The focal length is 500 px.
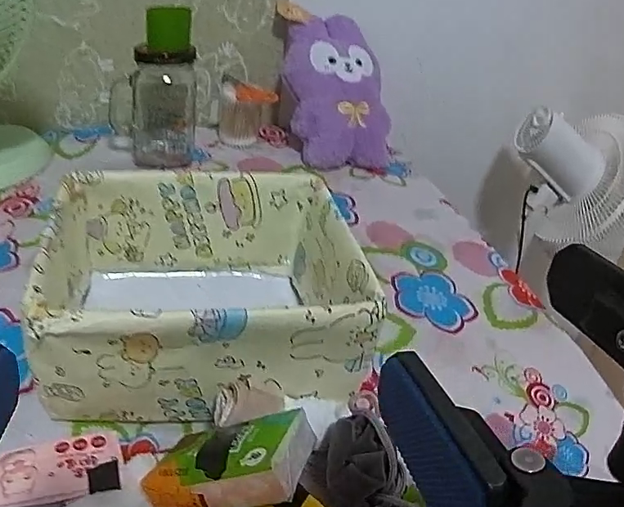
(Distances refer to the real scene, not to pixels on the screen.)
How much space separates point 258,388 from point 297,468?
7.9 centimetres

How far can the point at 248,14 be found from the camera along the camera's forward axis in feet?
2.081

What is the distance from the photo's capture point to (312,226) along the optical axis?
1.248ft

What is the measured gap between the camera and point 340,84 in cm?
61.5

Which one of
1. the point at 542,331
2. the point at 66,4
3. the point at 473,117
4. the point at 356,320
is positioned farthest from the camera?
the point at 473,117

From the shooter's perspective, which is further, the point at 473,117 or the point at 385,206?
the point at 473,117

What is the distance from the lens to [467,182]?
0.947 meters

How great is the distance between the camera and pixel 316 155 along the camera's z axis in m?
0.626

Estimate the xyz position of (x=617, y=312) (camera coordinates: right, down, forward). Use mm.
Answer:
(74, 15, 104)

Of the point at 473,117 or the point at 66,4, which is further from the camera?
the point at 473,117

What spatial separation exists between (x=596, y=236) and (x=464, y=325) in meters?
0.465

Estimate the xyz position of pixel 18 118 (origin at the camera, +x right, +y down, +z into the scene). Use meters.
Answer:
(-0.405, -0.189, 0.598)

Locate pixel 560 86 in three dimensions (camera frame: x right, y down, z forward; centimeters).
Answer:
(52.3, -31.6, 89.7)

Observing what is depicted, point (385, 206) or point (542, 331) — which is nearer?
point (542, 331)

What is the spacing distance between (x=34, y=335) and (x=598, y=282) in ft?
0.773

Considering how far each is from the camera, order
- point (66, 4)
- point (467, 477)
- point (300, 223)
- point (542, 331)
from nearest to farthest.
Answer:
point (467, 477), point (300, 223), point (542, 331), point (66, 4)

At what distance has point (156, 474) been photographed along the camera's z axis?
216mm

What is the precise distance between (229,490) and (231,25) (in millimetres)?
607

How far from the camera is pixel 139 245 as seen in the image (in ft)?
1.223

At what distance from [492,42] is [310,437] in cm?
78.1

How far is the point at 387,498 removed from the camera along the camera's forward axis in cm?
23.9

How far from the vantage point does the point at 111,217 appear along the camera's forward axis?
35.5cm

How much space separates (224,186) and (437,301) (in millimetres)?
217
